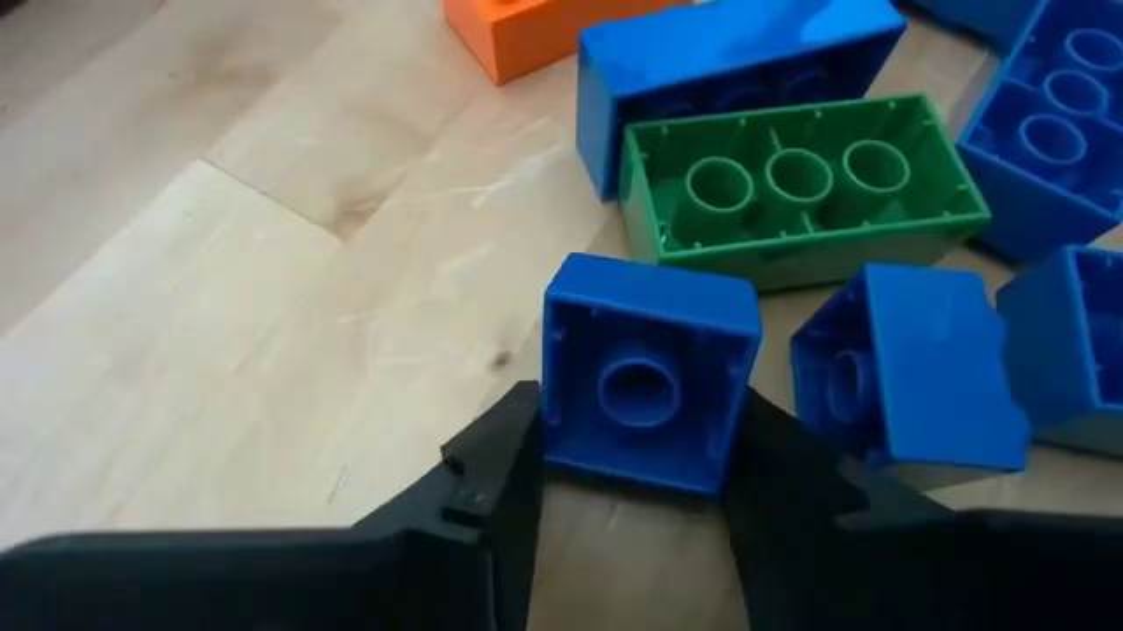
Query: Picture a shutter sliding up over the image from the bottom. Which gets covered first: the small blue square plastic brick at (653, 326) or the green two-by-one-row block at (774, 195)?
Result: the small blue square plastic brick
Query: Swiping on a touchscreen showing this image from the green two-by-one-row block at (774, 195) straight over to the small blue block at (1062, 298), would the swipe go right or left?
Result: right
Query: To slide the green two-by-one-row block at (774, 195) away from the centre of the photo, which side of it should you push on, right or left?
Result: left
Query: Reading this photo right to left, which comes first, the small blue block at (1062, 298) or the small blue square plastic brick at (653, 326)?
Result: the small blue block
